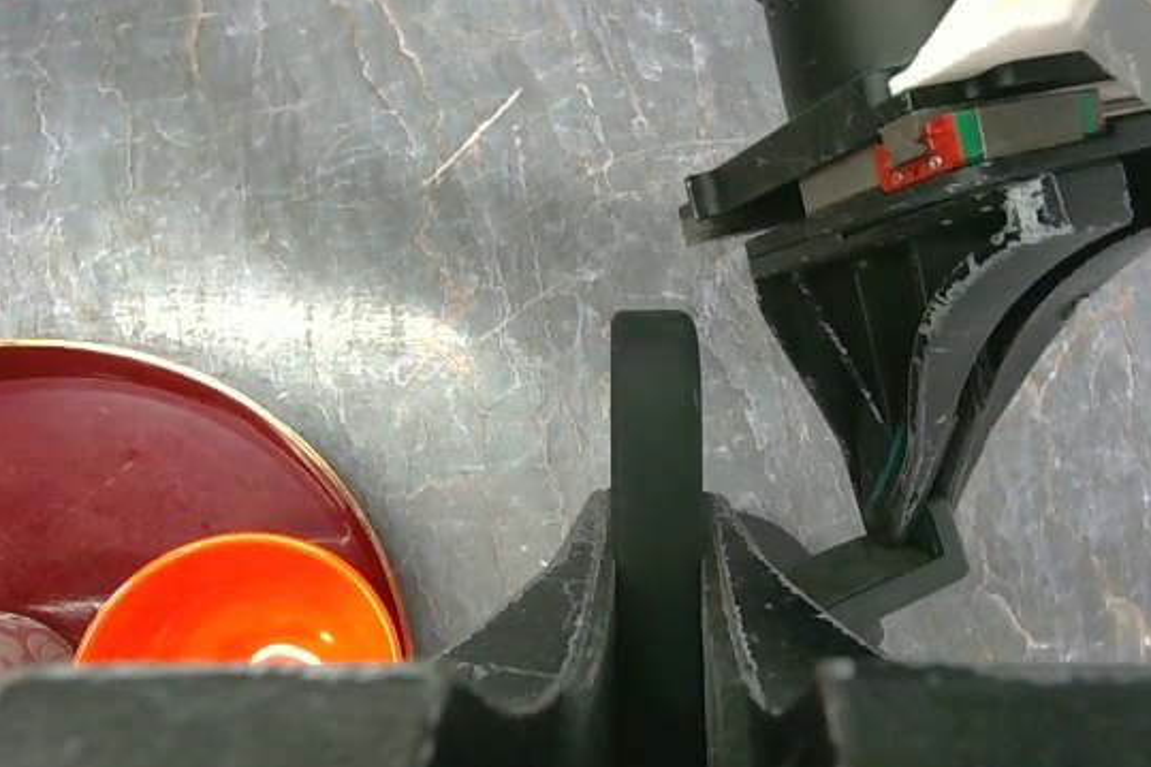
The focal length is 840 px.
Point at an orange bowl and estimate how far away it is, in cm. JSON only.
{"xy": [242, 609], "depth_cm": 31.8}
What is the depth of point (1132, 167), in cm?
13.9
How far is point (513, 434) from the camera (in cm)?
38.6
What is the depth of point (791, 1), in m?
0.162
